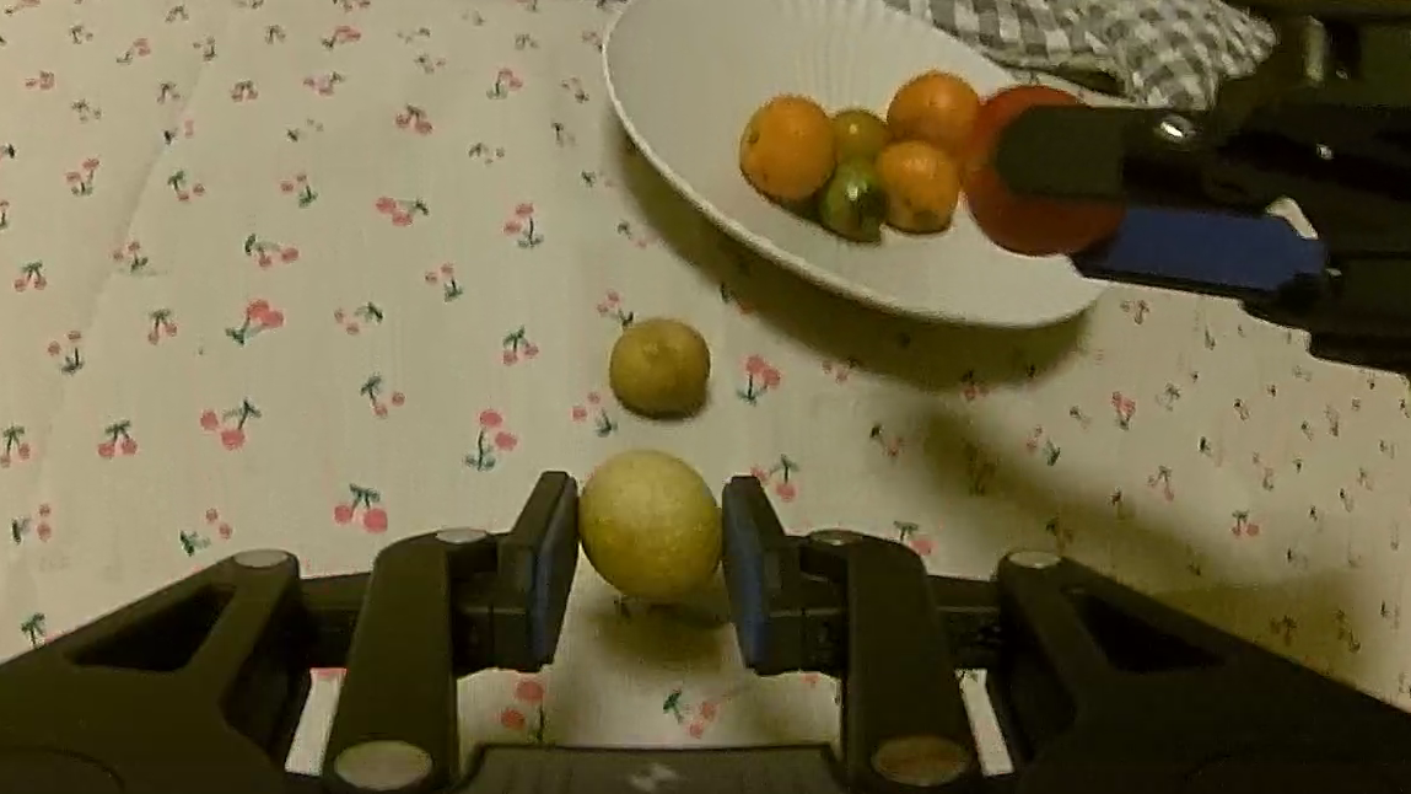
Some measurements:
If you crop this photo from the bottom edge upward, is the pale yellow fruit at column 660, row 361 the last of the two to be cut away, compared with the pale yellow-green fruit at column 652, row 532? Yes.
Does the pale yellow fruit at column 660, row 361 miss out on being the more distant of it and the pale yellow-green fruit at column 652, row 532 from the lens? No.
